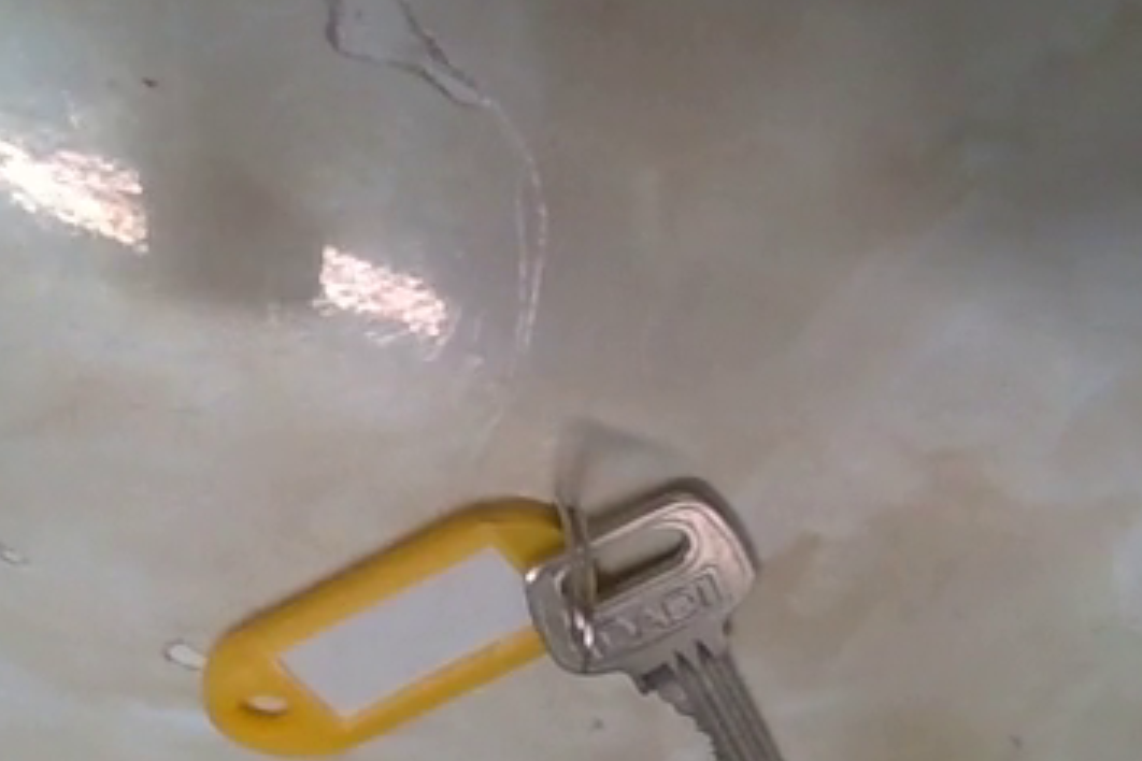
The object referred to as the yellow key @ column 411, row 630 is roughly 4cm long.
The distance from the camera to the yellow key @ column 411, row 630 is 14cm.
